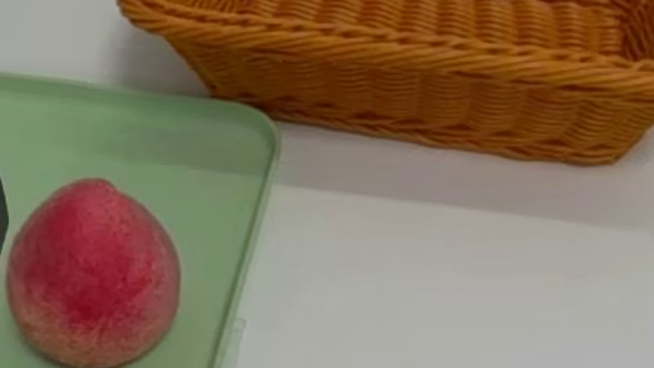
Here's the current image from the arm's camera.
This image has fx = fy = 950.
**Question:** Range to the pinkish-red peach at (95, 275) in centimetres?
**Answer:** 36.8

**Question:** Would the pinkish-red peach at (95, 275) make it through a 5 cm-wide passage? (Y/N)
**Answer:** N

